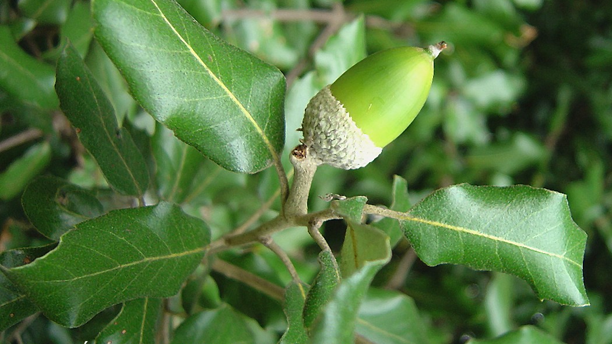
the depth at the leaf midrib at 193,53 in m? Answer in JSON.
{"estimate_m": 0.114}
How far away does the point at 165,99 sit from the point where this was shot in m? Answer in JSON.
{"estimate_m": 0.112}
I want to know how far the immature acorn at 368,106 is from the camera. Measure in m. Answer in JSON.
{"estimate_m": 0.116}
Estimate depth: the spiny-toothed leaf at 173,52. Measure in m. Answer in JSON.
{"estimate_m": 0.112}
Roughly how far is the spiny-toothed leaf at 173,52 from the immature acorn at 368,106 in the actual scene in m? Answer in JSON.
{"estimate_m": 0.028}
